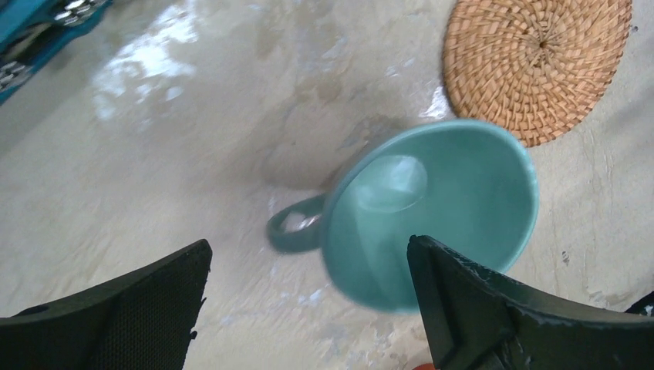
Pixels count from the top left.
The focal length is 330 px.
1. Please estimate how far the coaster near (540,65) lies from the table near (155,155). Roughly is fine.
Approx. 21 centimeters
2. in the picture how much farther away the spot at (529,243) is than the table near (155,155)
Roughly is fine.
Approx. 6 centimeters
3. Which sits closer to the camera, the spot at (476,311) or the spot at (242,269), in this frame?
The spot at (476,311)
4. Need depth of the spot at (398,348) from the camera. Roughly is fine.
Approx. 24 centimeters
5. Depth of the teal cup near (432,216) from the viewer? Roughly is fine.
Approx. 18 centimeters
